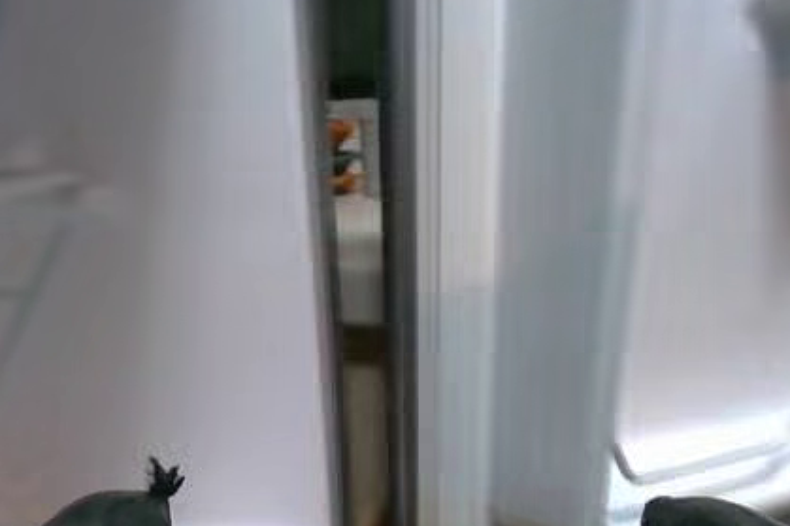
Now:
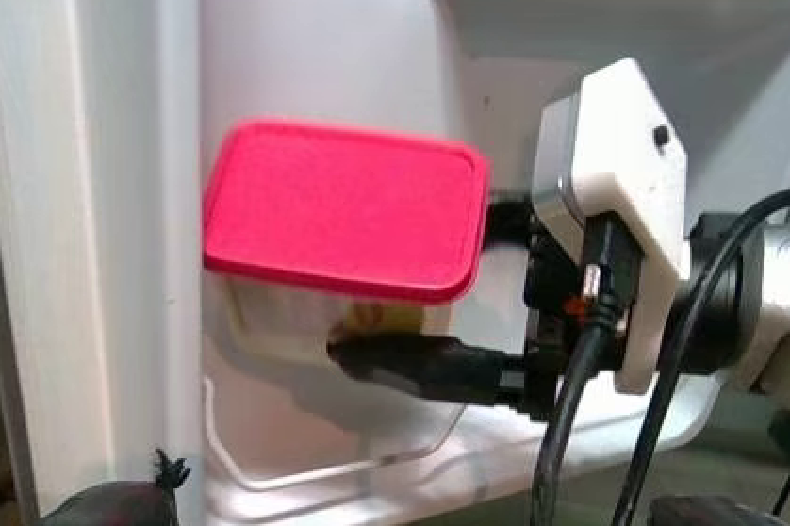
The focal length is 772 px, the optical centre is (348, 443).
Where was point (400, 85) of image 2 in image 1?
[764, 110]
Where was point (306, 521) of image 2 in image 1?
hidden
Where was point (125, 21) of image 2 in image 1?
[604, 62]
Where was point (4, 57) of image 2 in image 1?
[480, 104]
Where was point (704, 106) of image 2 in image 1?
out of view
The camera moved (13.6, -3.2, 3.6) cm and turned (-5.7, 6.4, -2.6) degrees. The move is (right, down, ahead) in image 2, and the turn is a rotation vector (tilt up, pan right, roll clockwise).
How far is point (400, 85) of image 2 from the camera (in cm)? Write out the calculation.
In image 1: (764, 110)
Lens distortion: small
With the camera's turn undone = (764, 110) rotated by (5.7, -6.4, 2.6) degrees = (691, 53)
Parallax in x = 691 - 400 = 291 px
Pixels from centre = 691 - 348 = 343 px
Depth = (focal length × move right - pixels from centre × move ahead) / parallax = (772 × 13.6 - 343 × 3.6) / 291 = (10499.2 - 1234.8) / 291 = 9264.4 / 291 = 31.8 cm
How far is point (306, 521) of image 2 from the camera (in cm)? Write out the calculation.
In image 1: hidden, so can't triangulate
Depth by eye ≈ 32.4 cm
